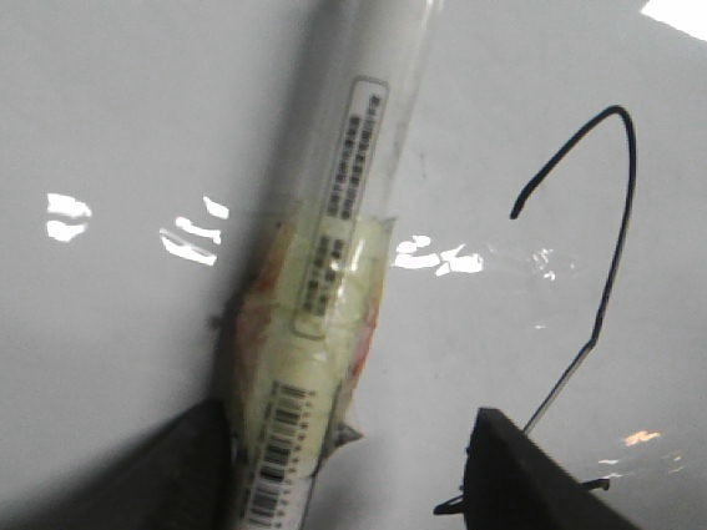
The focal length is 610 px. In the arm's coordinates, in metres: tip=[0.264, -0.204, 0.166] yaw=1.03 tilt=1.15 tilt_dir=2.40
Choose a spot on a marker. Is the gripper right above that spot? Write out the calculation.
Marker: at (338, 250)
Where the gripper would land: (347, 449)
Gap right in the picture ≈ -0.016 m
Gap up in the picture ≈ 0.019 m
Picture right, in the arm's axes = (cos(yaw), sin(yaw)) = (cos(1.03), sin(1.03)) = (0.515, 0.857)
Picture up, in the arm's axes = (-sin(yaw), cos(yaw)) = (-0.857, 0.515)
Move = gap right * picture right + gap up * picture up = -0.016 * (0.515, 0.857) + 0.019 * (-0.857, 0.515) = (-0.025, -0.004) m
Goal = tip + move = (0.264, -0.204) + (-0.025, -0.004) = (0.239, -0.208) m
Distance to move = sqrt((-0.025)^2 + (-0.004)^2) = 0.025 m
Lined up (within 0.02 m)? 0.025 >= 0.02, so no
